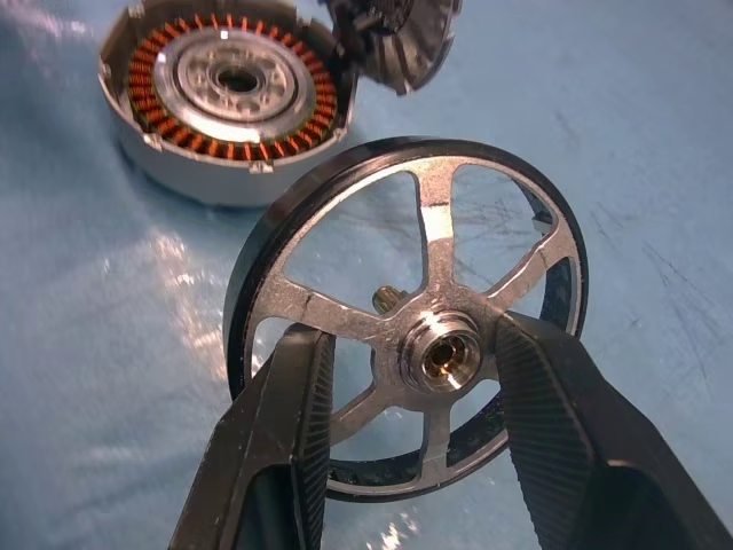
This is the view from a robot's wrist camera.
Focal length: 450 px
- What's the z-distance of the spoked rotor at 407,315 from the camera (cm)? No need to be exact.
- The depth is 9 centimeters.
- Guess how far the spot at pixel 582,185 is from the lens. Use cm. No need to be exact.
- Around 24 centimeters.
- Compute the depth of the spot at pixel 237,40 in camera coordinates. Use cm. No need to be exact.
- The camera is 18 centimeters from the spot at pixel 237,40.
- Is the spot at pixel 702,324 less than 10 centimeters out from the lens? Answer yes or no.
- No
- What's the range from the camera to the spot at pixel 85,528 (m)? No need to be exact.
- Estimated at 0.13 meters.
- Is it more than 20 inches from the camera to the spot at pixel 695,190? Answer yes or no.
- No
